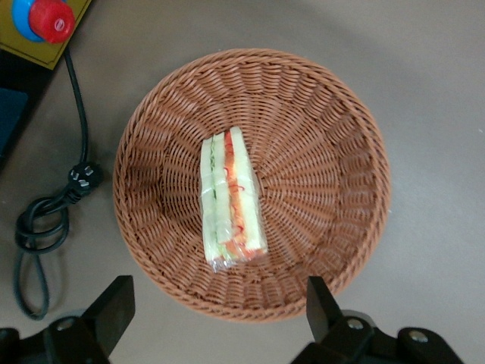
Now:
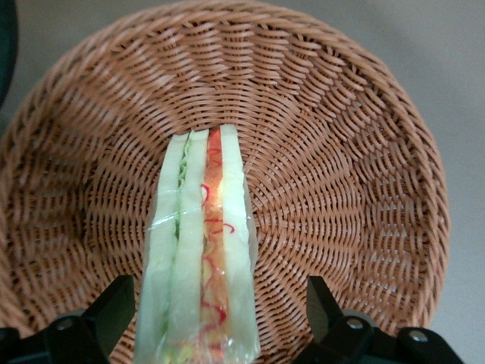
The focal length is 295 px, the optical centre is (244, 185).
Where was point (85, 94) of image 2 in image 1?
[149, 128]
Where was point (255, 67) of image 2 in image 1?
[245, 85]
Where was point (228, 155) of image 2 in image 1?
[236, 147]
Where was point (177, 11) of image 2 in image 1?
[190, 69]
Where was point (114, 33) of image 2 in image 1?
[158, 91]
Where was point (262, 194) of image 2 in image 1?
[265, 165]
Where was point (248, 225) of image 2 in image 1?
[252, 185]
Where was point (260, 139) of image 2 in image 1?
[258, 130]
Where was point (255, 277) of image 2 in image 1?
[271, 218]
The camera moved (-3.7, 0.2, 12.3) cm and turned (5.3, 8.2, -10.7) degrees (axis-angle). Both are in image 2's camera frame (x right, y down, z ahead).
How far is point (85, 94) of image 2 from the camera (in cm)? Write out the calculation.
Match in image 1: (149, 128)
Lens distortion: small
Corrected for the turn = (149, 128) rotated by (-5.3, -8.2, 10.7) degrees = (113, 132)
Parallax in y = 132 - 94 = 38 px
Pixels from centre = 132 - 185 = -53 px
Depth = (focal length * move down - pixels from centre * move ahead) / parallax = (295 * 0.2 - (-53) * 12.3) / 38 = (59 - (-651.9)) / 38 = 710.9 / 38 = 18.7 cm
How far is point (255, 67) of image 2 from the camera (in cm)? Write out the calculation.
Match in image 1: (245, 85)
Lens distortion: small
Corrected for the turn = (245, 85) rotated by (-5.3, -8.2, 10.7) degrees = (219, 112)
Parallax in y = 112 - 67 = 45 px
Pixels from centre = 112 - 185 = -73 px
Depth = (focal length * move down - pixels from centre * move ahead) / parallax = (295 * 0.2 - (-73) * 12.3) / 45 = (59 - (-897.9)) / 45 = 956.9 / 45 = 21.3 cm
